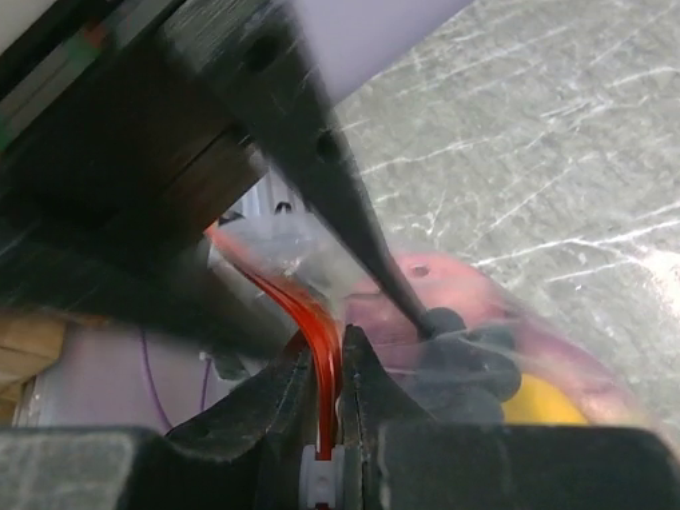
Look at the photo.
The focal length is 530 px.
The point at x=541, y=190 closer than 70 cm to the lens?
Yes
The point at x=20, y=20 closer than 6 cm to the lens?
No
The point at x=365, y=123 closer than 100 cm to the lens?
Yes
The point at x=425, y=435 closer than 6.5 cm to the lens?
Yes
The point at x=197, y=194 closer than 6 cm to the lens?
No
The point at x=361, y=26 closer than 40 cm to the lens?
No
